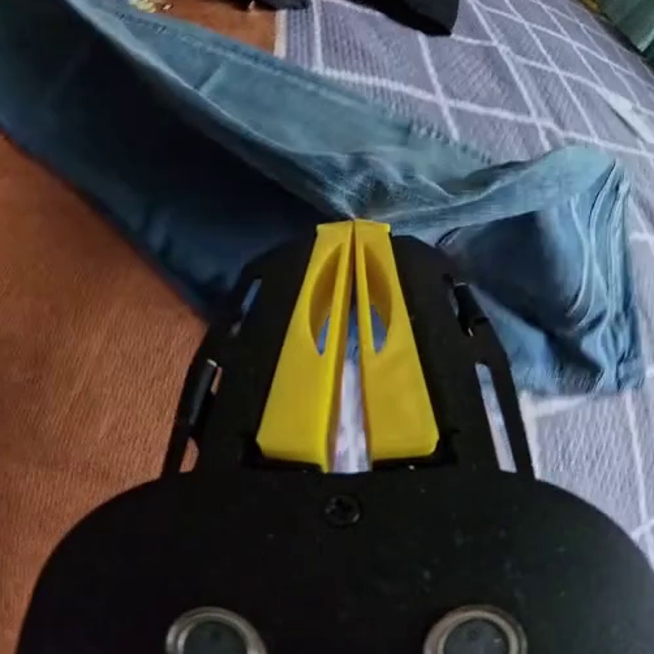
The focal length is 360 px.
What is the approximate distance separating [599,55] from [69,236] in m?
1.39

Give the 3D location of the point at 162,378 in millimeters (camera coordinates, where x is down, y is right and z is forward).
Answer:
(49, -142, 306)

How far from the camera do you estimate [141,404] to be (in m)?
0.30

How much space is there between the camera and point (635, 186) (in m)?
0.52

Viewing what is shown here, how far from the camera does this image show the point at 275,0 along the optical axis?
410 mm

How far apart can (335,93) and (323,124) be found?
0.06 m

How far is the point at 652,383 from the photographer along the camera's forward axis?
417 millimetres

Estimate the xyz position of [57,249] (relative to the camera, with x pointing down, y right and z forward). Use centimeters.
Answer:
(-5.9, -26.7, 30.4)

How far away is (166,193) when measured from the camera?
328 mm

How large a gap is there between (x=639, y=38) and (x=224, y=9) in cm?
161.9

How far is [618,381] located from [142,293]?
22.51 inches

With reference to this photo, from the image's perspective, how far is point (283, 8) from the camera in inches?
16.66

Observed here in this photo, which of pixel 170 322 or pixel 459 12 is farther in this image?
pixel 459 12

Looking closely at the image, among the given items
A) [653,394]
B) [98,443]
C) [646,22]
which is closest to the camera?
[98,443]

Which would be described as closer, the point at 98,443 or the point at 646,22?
the point at 98,443

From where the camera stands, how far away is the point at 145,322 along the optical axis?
0.31m

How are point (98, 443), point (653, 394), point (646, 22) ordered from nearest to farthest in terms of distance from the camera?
point (98, 443) < point (653, 394) < point (646, 22)

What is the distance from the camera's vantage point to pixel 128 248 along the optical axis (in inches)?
12.51

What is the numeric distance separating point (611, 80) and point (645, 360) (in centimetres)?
84.6

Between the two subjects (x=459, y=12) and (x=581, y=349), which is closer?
(x=581, y=349)

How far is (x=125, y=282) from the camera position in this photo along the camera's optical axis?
31.4 centimetres

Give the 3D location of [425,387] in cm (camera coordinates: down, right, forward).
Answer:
(1.3, 2.0, 7.4)

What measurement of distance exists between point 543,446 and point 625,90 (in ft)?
3.47
